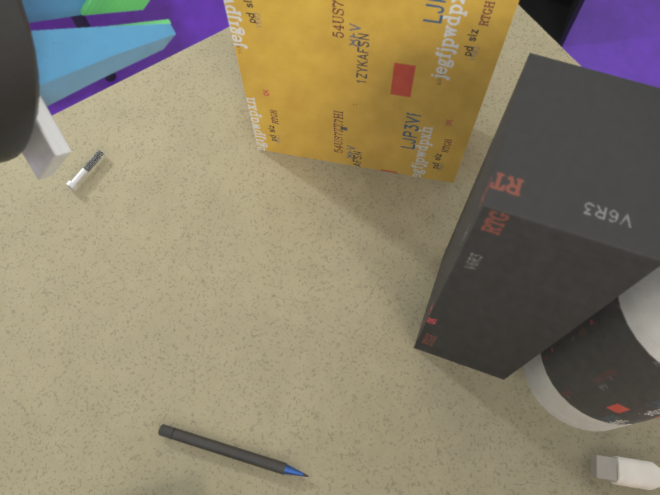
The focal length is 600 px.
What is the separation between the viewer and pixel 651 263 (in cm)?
21.3

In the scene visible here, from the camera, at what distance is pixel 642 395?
299mm

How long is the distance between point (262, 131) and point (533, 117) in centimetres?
26.7

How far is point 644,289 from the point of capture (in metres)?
0.253

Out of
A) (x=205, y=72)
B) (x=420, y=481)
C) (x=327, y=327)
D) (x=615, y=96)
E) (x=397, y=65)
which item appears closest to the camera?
(x=615, y=96)

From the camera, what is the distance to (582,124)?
23.1 cm

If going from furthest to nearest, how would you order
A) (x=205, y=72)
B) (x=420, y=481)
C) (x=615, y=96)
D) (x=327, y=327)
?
(x=205, y=72)
(x=327, y=327)
(x=420, y=481)
(x=615, y=96)

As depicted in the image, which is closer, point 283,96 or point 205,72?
point 283,96

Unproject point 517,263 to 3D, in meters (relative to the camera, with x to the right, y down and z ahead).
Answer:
(0.078, 0.007, 0.251)

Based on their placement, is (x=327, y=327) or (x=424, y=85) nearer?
(x=424, y=85)

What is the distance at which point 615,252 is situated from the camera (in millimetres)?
215

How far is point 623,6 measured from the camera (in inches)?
60.68

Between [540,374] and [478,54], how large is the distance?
0.665 feet

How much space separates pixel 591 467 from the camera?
1.280ft

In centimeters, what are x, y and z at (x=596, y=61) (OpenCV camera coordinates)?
(65.1, -45.5, 147.5)

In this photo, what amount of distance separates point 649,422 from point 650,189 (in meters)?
0.249

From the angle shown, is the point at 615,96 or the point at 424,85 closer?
the point at 615,96

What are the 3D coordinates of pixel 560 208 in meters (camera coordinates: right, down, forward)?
(0.083, -0.014, 0.218)

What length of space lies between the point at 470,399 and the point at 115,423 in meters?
0.242

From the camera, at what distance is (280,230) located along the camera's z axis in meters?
0.462

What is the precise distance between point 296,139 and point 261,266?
0.333 feet

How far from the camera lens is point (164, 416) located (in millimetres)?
410

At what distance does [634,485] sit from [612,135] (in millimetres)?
256
